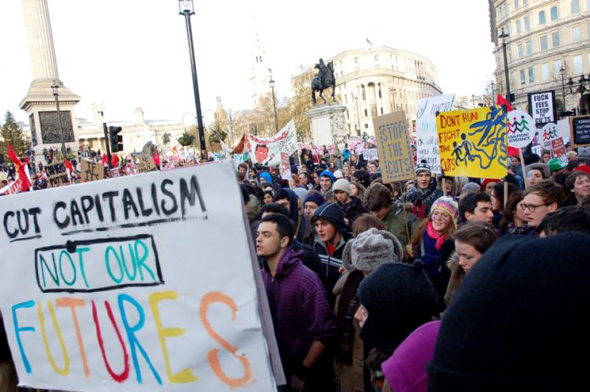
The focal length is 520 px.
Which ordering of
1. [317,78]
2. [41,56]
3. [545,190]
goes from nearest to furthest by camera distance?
[545,190] < [317,78] < [41,56]

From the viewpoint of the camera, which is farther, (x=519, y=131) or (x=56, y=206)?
(x=519, y=131)

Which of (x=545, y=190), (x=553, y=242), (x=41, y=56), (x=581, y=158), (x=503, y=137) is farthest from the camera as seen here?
(x=41, y=56)

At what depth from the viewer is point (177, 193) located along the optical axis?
2.38m

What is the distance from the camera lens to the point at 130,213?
250 cm

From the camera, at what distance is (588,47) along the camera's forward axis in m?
67.1

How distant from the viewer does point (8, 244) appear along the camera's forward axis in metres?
2.84

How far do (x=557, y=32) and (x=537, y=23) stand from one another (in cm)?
349

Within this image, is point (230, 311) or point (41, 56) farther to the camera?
point (41, 56)

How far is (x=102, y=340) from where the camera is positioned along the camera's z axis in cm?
257

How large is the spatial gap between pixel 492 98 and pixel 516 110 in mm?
46913

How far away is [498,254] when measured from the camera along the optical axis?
103 centimetres

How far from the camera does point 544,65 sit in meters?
73.1

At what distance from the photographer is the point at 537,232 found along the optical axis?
3.47m

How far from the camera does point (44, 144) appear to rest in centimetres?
3788

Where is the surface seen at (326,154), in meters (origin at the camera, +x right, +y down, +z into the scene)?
(1.41, -1.83, 22.95)

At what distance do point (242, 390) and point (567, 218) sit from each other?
2065 mm

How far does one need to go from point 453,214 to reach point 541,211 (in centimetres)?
69

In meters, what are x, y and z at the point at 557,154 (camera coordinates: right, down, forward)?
(5.50, -0.86, 10.82)

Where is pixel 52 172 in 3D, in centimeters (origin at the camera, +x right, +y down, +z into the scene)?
(-458, -44, 974)

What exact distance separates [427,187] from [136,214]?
5.20 metres

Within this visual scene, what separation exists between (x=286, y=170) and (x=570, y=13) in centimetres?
7132

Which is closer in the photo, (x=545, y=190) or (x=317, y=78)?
(x=545, y=190)
